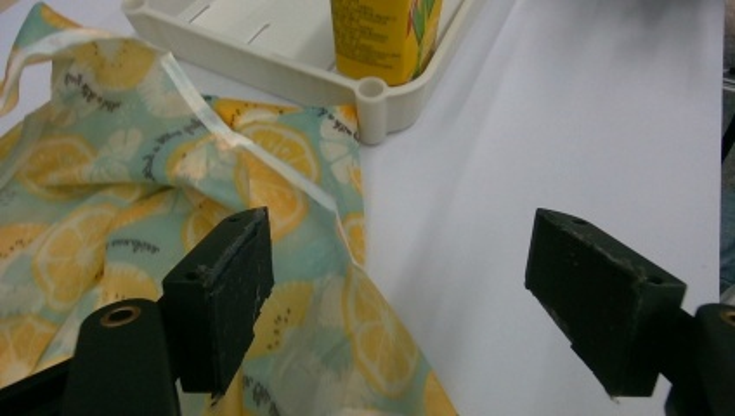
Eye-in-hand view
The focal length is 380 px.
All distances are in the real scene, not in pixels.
The point at 269,71 from the point at 586,340, distance? A rough figure will do. Write numbers in words. -> twenty centimetres
What's the front-to-back distance from the point at 245,335 to the point at 269,71, relative to the camera? A rough figure will do. Write numbers in words. -> thirteen centimetres
The point at 611,203: how much farther than the point at 196,226? A rough figure will do. Write numbers in words. -> four centimetres
Quick one: depth of the point at 586,340? A rough figure will do. Write numbers in words. -> eight centimetres
Tell me how far into the scene the point at 415,267 sits, measured from the camera. A rough figure will do. Write numbers in words. -> eighteen centimetres
does the point at 524,378 exceed 34 centimetres in distance from the camera
Answer yes or no. -> no
